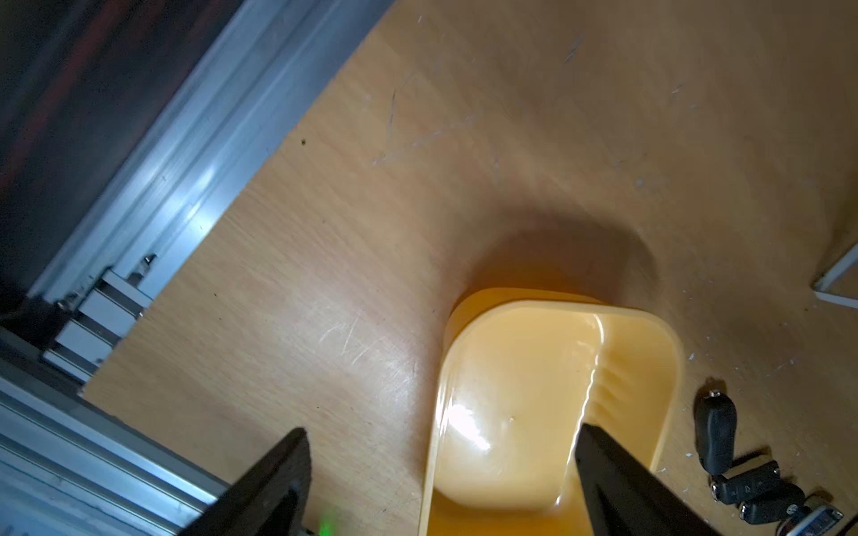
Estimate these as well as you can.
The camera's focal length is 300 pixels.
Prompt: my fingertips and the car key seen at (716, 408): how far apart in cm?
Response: 32.7

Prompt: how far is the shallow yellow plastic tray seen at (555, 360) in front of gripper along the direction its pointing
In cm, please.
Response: 14.2

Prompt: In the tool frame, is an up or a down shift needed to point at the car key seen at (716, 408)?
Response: down

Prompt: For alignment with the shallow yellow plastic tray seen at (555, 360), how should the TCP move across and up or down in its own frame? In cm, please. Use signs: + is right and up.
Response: [10.3, -9.8]

